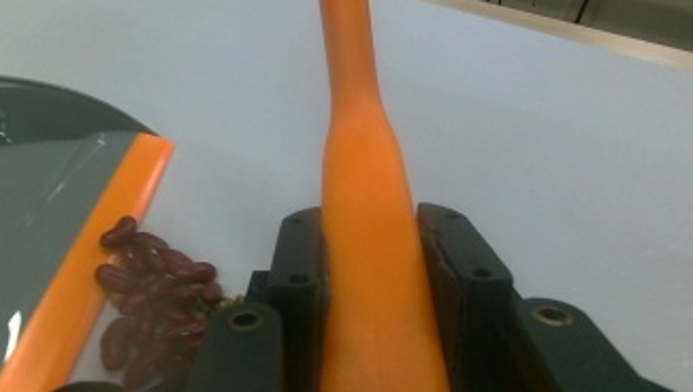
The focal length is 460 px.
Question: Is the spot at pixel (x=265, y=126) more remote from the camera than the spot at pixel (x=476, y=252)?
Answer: Yep

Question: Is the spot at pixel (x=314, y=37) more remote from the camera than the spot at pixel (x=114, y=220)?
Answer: Yep

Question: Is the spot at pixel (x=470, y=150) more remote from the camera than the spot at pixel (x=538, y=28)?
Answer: Nope

